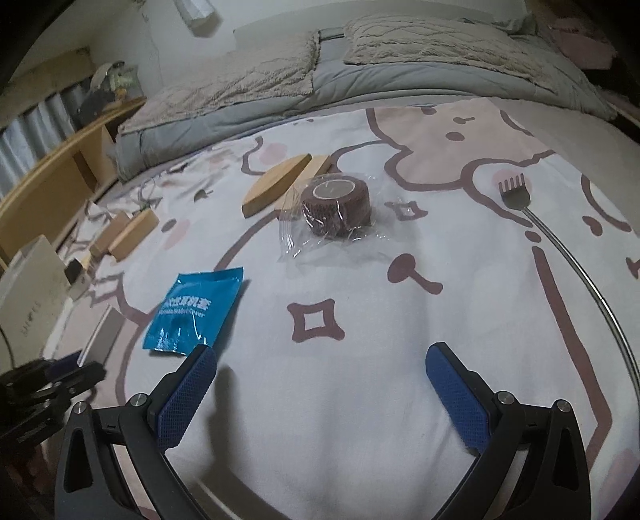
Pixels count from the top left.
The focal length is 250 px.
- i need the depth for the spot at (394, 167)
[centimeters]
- about 21.2 cm
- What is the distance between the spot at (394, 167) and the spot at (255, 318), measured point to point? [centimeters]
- about 18.2 cm
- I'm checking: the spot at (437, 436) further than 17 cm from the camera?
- no
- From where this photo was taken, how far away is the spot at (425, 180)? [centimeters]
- about 18.7 cm
